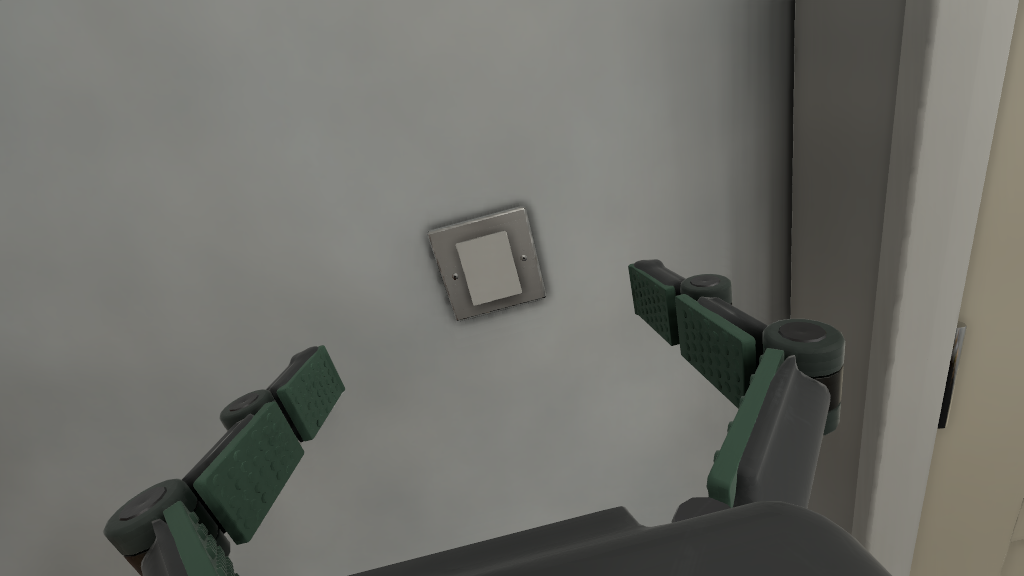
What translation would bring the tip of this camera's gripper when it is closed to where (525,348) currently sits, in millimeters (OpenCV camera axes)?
(27, 41, 196)

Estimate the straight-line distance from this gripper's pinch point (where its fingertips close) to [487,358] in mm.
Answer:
203

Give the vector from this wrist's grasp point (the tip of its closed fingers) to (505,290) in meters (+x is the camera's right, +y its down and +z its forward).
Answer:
(0.008, -0.016, 0.154)

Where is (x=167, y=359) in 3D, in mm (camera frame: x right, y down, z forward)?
(-313, 65, 337)

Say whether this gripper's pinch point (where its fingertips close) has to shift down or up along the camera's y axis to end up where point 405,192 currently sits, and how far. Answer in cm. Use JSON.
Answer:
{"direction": "up", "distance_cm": 9.7}

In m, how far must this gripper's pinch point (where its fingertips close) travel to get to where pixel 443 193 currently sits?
0.176

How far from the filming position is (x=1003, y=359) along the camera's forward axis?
11.06 inches

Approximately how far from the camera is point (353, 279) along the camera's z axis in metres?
0.327

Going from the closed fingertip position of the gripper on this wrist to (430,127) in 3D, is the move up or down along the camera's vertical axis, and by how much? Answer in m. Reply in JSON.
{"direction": "up", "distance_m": 0.144}

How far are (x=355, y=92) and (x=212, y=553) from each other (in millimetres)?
292

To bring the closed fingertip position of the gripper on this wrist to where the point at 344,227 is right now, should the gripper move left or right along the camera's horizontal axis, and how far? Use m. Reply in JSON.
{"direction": "left", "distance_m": 0.127}

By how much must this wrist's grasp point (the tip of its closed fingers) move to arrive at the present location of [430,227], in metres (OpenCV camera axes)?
(-0.056, -0.070, 0.149)

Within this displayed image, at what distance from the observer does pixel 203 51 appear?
263mm

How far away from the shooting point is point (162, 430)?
1.184ft

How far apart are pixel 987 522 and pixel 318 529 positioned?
0.666m

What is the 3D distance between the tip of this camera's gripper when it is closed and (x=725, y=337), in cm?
9.9

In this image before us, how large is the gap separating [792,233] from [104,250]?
0.591 meters

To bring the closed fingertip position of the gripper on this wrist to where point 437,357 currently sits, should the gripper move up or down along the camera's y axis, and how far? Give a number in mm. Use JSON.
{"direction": "down", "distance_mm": 49}

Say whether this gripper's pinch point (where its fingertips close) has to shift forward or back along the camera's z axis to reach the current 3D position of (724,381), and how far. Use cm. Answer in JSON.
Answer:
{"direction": "back", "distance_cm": 6.0}

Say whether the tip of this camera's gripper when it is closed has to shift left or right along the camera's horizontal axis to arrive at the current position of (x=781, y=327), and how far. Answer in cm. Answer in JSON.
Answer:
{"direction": "right", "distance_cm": 8.1}
